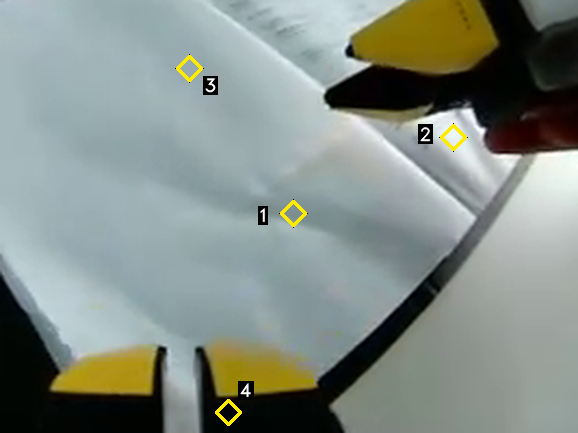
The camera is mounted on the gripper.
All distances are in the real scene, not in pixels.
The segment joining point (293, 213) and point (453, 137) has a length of 122 mm.
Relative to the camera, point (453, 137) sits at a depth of 255 mm.
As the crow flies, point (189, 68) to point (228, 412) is 196 mm.
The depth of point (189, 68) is 234 mm.
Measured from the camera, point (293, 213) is 192 mm away.
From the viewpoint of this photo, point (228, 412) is 86 mm away.
